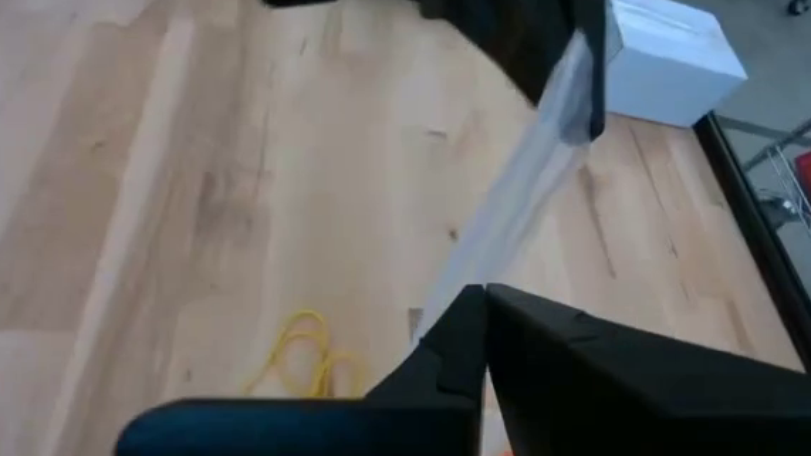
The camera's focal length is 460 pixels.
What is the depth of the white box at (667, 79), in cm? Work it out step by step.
Real size ≈ 12.0 cm
Opposite edges: (659, 120), (683, 6)
Size in pixels = √((683 − 659)² + (120 − 6)²) = 116 px
Depth = focal length × real size / size in pixels = 460 × 12.0 / 116 = 47.6 cm
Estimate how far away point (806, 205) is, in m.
1.20
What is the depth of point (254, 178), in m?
0.31
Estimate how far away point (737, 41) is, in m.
2.55
